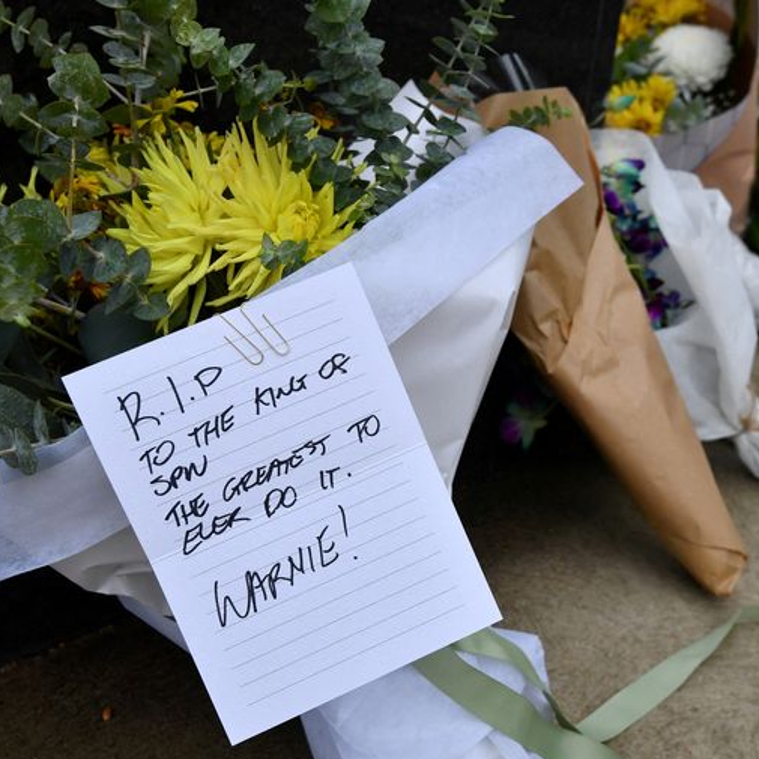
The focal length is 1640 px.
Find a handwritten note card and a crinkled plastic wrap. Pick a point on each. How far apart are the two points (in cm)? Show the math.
Handwritten note card: pixel (286, 501), depth ≈ 72.3 cm
Crinkled plastic wrap: pixel (403, 287), depth ≈ 73.2 cm
Difference across the image ≈ 10.8 cm
Depth difference = 73.2 − 72.3 = 0.9 cm
Total distance = √(difference across the image² + depth difference²) = √(10.8² + 0.9²) = 10.8 cm
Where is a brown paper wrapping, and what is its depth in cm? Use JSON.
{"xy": [615, 359], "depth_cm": 91.6}
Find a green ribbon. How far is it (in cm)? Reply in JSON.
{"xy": [604, 719], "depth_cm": 87.7}
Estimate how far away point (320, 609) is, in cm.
73.0
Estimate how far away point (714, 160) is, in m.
1.255
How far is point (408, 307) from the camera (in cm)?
73.3
